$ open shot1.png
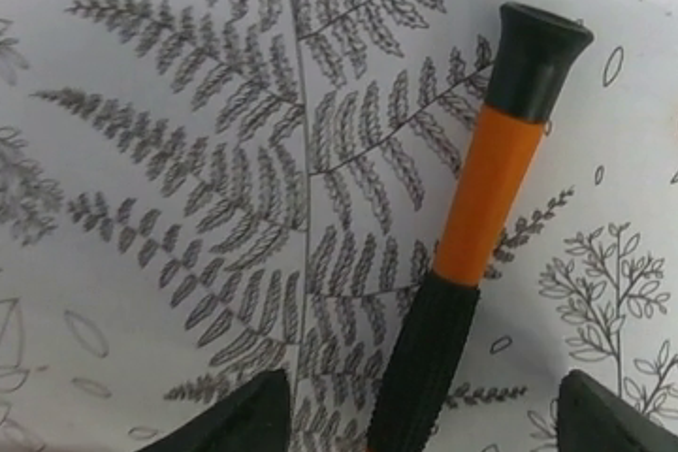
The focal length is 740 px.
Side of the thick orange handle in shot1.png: right.
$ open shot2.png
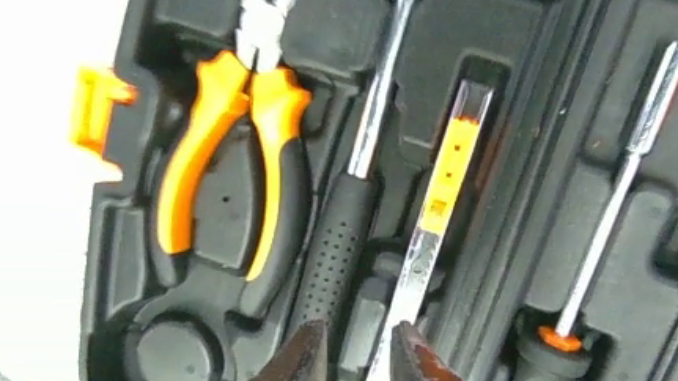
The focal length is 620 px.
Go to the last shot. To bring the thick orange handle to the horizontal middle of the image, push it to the right.
